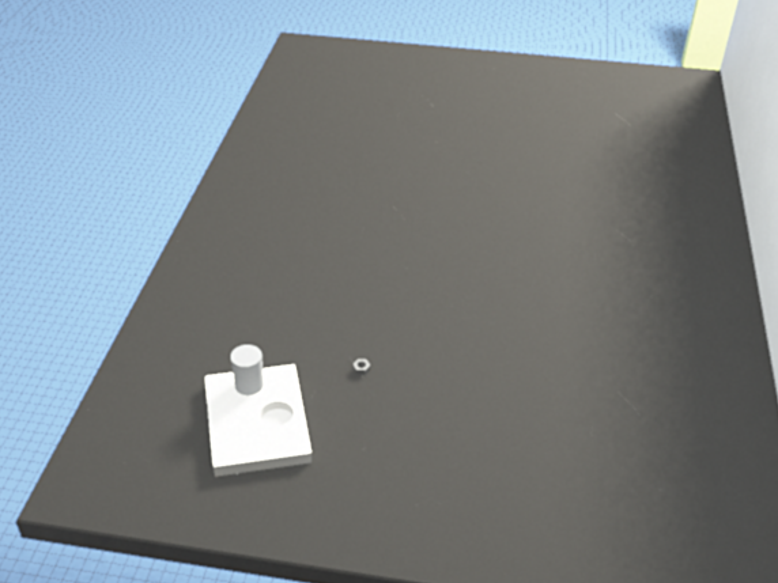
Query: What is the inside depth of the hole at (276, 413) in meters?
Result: Approximately 0.013 meters
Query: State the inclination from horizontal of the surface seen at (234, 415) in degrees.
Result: Approximately 0 deg
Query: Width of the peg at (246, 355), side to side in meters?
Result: Approximately 0.032 meters
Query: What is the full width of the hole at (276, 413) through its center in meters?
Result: Approximately 0.036 meters
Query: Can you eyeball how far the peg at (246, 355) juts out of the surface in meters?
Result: Approximately 0.044 meters
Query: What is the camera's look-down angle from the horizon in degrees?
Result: Approximately 41 deg
